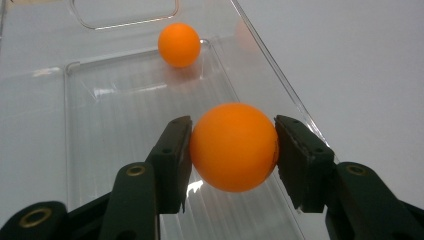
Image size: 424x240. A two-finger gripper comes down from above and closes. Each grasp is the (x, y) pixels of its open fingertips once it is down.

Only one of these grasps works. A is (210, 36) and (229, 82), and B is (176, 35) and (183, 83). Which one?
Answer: B

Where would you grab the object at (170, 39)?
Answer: [[145, 48], [216, 62]]

